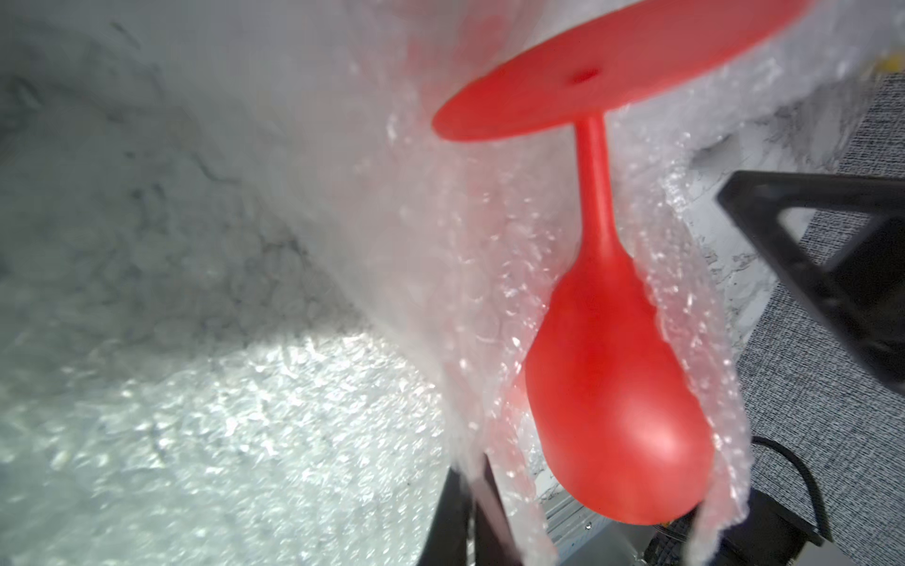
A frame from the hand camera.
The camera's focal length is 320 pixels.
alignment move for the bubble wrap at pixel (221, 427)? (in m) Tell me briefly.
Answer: Approximately 0.078 m left and 0.005 m up.
